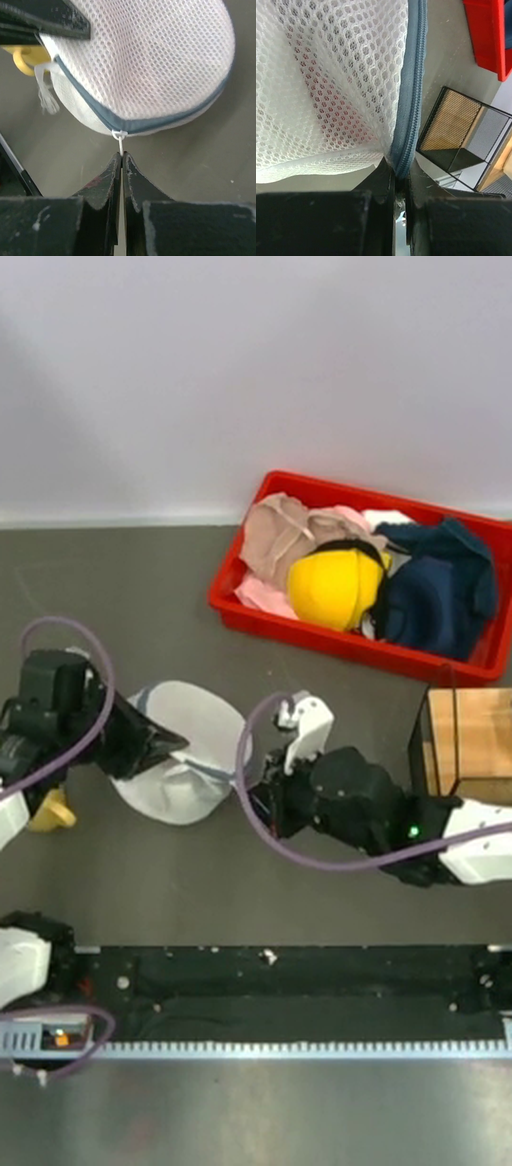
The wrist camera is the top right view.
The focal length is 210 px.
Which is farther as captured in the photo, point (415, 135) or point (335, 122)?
point (335, 122)

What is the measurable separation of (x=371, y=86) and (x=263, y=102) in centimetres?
9.1

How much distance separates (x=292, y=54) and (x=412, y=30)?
0.091m

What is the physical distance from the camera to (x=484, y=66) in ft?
1.571

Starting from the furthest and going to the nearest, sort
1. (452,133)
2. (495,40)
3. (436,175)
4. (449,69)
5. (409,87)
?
1. (436,175)
2. (452,133)
3. (449,69)
4. (495,40)
5. (409,87)

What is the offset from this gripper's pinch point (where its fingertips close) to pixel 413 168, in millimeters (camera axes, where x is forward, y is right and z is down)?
(-45, 3, 1)

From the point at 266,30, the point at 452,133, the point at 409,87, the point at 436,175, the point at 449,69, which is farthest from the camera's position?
the point at 436,175

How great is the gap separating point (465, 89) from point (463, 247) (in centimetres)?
55.6

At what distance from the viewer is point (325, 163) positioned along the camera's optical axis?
173 millimetres

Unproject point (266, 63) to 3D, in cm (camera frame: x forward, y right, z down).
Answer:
(14.2, -7.7, -4.3)

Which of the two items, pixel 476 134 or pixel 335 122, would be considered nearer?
pixel 335 122

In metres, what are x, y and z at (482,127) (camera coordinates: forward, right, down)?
(0.687, 0.338, -0.003)

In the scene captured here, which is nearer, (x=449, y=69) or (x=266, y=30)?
(x=266, y=30)

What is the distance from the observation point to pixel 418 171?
10.0 cm

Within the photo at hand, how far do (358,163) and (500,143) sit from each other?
0.999 feet

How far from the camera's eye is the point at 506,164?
45.0 cm

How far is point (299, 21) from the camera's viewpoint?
13.0cm

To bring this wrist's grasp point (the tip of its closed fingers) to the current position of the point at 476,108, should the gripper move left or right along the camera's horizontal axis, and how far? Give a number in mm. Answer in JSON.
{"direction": "right", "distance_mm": 172}

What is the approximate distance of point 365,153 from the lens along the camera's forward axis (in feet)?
0.525

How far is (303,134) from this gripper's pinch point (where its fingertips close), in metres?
0.078

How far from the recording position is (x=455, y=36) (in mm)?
391

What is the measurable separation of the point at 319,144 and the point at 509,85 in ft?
2.658

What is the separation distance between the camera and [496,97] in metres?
0.775

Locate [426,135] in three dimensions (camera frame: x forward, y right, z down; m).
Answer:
(0.473, 0.099, 0.018)

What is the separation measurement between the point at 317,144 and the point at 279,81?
5.4 cm

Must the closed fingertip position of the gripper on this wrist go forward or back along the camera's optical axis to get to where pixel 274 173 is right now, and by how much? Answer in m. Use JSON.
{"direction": "forward", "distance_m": 0.025}

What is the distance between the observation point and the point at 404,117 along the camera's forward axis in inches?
3.64
